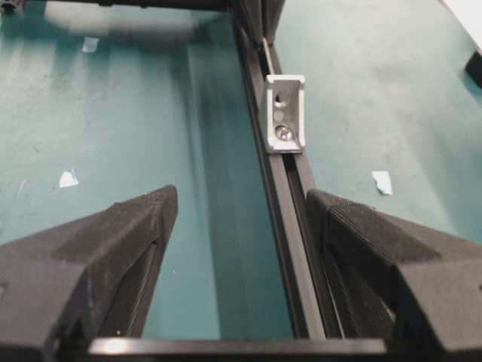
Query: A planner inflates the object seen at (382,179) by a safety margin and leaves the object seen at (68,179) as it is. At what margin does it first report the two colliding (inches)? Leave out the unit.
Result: 6.7
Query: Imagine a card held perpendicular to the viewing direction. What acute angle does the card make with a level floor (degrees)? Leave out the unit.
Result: 42
